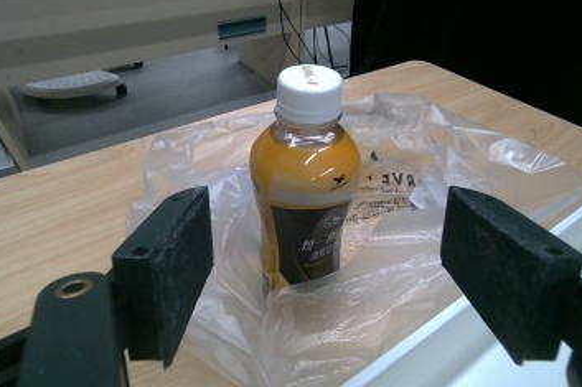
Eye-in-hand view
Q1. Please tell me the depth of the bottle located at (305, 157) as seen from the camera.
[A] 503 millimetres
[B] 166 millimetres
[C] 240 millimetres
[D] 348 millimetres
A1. [B] 166 millimetres

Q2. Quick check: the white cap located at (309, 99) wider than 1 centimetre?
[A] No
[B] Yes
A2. [B] Yes

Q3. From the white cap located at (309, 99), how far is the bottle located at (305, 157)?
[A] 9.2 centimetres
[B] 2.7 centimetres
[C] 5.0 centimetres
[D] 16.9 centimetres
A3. [B] 2.7 centimetres

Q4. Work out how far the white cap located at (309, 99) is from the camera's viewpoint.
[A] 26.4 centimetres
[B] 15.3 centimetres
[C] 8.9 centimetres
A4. [B] 15.3 centimetres

